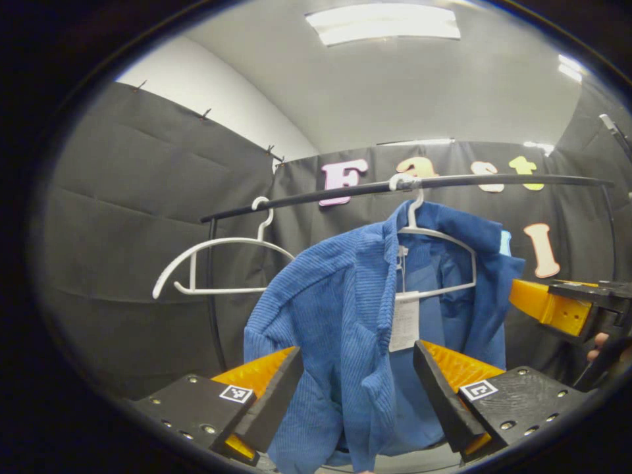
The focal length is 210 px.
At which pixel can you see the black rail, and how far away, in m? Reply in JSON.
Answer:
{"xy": [488, 181], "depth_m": 0.229}

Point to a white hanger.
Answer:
(436, 263)

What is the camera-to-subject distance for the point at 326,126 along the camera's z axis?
2490 millimetres

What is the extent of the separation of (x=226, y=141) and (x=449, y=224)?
1325mm

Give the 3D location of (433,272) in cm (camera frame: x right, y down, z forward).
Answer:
(16.2, 5.8, 25.6)

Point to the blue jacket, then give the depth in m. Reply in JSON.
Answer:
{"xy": [350, 330], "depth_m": 0.182}

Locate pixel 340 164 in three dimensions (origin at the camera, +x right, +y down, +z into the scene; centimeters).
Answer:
(13.4, -50.2, 120.4)

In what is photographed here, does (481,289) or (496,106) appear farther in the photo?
(496,106)

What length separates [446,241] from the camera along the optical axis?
26.6 centimetres

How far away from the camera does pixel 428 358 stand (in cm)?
10.2

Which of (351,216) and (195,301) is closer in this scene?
(195,301)

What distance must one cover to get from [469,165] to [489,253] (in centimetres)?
88.2

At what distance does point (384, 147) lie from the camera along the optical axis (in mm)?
1122

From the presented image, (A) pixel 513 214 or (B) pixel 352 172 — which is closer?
(A) pixel 513 214

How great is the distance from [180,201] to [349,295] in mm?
965

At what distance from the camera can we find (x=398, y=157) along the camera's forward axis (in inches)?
41.22

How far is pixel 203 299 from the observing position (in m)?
0.820

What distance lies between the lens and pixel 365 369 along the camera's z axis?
0.154 m

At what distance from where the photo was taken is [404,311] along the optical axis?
24.0cm

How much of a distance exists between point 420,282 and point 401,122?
8.888 ft
